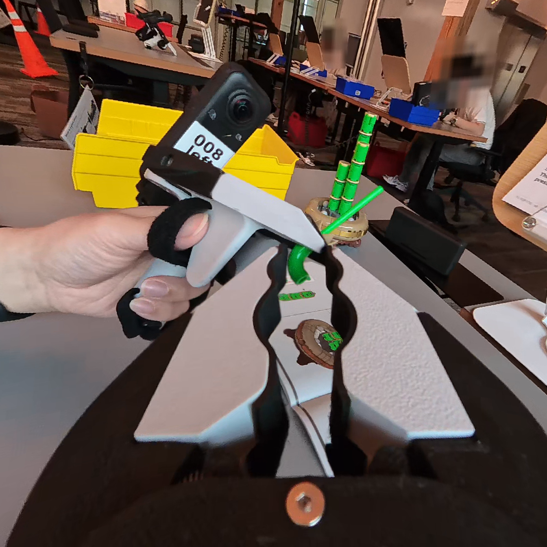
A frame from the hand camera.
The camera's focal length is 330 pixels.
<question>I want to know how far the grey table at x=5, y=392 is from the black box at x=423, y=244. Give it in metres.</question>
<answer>0.501m.</answer>
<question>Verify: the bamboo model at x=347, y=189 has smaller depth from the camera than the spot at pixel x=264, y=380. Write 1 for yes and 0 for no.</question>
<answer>0</answer>
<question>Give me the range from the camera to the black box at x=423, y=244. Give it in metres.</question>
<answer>0.488m.</answer>
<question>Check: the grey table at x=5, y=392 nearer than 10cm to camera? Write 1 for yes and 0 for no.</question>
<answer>0</answer>
